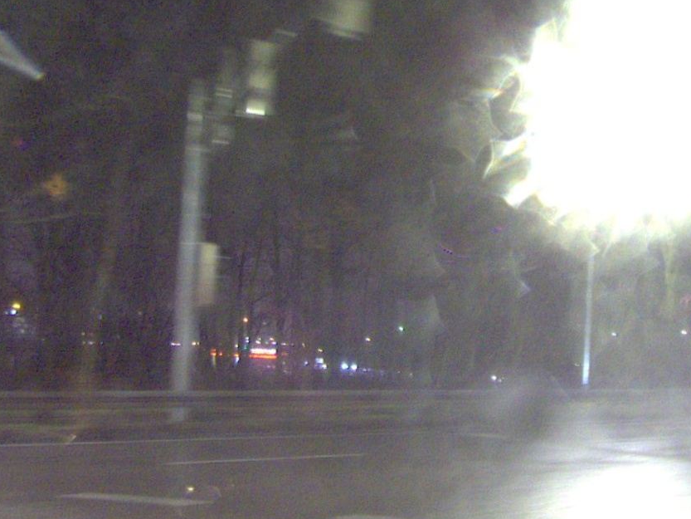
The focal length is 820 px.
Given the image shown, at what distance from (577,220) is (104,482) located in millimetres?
16568

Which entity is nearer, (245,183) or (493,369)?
(245,183)

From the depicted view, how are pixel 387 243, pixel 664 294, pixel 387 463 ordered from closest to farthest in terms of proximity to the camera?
pixel 387 463
pixel 387 243
pixel 664 294

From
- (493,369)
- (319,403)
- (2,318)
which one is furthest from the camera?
(2,318)

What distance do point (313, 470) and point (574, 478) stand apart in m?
3.08

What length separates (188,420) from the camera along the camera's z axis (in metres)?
14.7

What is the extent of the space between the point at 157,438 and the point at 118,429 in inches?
27.2

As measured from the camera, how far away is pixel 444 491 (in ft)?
26.9

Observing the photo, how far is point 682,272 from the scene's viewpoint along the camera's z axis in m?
33.8

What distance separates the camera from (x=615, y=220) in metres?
31.9

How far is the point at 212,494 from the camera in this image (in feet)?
26.3

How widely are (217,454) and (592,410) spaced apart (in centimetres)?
1219

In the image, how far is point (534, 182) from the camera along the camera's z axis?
840 inches

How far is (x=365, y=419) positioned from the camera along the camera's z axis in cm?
1658

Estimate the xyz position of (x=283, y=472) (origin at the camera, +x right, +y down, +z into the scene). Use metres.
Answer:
(-0.74, 2.41, 9.47)

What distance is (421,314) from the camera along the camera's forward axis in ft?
73.6

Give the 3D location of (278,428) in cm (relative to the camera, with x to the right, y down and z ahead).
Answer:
(-129, 311, 1541)

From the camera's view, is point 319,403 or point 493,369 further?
point 493,369

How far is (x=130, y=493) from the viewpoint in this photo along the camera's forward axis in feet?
25.8

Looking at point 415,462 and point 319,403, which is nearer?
point 415,462

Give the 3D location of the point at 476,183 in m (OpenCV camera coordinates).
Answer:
(2.98, -1.63, 18.81)

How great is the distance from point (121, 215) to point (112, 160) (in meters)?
1.22

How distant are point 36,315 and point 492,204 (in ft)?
44.8
